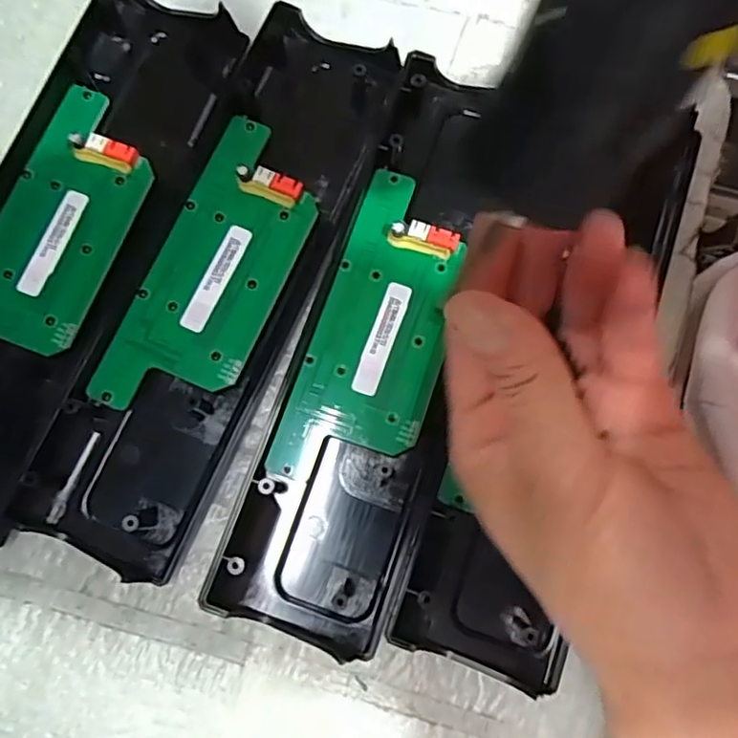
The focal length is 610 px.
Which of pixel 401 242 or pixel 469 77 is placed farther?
pixel 469 77

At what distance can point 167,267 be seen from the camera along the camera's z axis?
262mm

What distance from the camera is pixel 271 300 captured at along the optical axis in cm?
26.0

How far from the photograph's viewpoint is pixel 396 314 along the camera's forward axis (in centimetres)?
25.7

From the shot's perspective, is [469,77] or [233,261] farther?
[469,77]

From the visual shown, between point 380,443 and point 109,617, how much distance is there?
12.8 centimetres

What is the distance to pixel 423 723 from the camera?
0.24 m

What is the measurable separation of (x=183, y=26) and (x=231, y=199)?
9.4 cm

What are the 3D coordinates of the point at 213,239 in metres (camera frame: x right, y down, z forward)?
(-0.067, -0.056, 0.264)

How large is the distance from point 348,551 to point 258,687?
62 mm

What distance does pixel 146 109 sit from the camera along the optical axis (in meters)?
0.28

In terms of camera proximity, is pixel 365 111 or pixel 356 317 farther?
pixel 365 111

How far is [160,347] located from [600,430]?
0.17m

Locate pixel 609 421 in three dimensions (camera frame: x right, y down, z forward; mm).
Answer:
(72, 16, 184)

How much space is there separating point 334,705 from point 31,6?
0.35m

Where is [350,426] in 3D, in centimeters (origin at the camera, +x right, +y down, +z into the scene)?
(-0.8, 2.3, 24.7)

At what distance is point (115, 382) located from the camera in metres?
0.25

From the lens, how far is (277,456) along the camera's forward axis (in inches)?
9.61

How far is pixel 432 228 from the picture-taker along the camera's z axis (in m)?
0.26

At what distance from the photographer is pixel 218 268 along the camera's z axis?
261 mm

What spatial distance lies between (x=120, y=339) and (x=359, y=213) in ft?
0.37
